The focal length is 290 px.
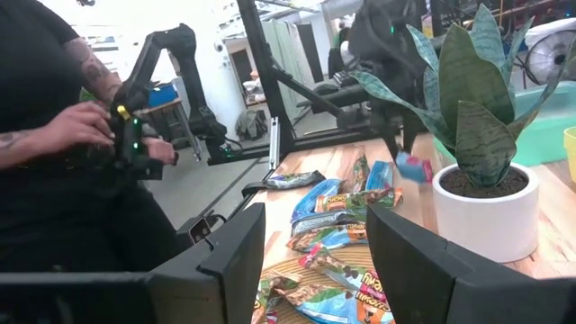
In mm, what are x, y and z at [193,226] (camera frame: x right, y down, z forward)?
(-144, 94, 446)

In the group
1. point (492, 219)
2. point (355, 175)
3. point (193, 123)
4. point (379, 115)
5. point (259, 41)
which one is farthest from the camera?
point (193, 123)

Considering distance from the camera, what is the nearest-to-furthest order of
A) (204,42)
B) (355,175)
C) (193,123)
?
1. (355,175)
2. (193,123)
3. (204,42)

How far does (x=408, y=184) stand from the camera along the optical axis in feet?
1.600

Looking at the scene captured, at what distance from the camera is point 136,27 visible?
4.422 metres

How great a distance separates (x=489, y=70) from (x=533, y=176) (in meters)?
0.118

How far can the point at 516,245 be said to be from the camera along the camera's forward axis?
26.6cm

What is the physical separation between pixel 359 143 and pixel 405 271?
2.266 feet

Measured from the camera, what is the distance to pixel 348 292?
0.281 metres

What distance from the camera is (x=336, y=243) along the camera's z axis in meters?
0.381

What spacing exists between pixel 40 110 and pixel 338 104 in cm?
94.0

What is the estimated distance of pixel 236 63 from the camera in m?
4.673

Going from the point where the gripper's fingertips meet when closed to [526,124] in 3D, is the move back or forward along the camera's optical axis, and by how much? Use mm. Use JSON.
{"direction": "forward", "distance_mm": 123}

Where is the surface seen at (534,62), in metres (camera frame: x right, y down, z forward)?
(2.916, -1.214, 3.444)

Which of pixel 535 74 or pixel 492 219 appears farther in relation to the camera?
pixel 535 74

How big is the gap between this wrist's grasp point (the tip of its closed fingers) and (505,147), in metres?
0.215

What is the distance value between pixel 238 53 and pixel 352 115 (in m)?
4.557

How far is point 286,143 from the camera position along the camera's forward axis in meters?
0.817

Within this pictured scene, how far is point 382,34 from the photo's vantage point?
1.286 ft

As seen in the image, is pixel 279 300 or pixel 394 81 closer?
pixel 279 300

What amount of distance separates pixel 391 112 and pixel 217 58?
4547 mm

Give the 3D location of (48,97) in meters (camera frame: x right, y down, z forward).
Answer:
(-0.428, -0.119, 0.516)

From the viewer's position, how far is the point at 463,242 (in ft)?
0.941

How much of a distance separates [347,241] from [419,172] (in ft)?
0.485

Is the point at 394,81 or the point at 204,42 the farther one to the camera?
the point at 204,42

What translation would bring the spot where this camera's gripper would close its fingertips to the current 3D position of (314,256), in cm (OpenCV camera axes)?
(2.1, 9.3, 24.8)

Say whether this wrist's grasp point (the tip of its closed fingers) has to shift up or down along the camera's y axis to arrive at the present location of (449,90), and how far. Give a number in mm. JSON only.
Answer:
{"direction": "up", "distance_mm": 80}
